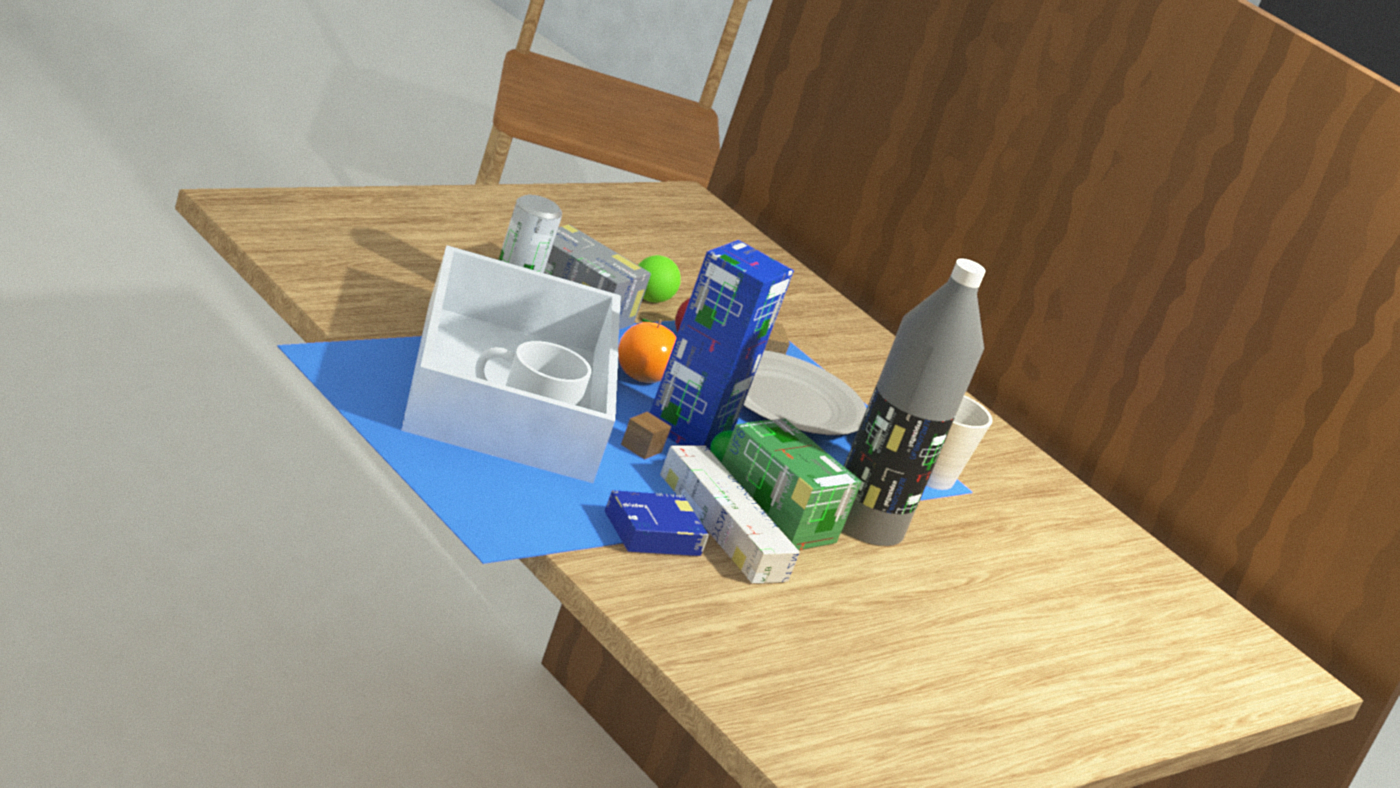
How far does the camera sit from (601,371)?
2.474 metres

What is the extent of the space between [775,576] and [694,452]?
18.2cm

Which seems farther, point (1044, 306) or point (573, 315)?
point (1044, 306)

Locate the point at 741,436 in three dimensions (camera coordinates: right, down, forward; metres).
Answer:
(0.043, 0.044, 2.385)

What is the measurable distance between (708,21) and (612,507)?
363.2 centimetres

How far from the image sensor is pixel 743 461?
238.5 centimetres

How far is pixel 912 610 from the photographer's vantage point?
7.644 feet

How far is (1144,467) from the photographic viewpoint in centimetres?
270.4

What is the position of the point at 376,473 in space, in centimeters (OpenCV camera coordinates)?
(-54.6, 13.4, 391.4)

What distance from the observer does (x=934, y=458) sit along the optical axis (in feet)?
7.860

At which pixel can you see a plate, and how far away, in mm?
(804,396), 2675 mm

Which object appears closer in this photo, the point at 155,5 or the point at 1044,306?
the point at 1044,306

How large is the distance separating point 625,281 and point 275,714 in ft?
3.247

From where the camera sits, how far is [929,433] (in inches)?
93.16

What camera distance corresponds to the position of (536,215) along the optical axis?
2.563 meters

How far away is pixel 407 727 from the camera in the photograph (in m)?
3.324

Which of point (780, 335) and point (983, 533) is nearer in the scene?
point (983, 533)

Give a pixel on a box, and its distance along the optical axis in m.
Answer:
(656,523), 2.261 m

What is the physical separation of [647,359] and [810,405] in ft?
0.731
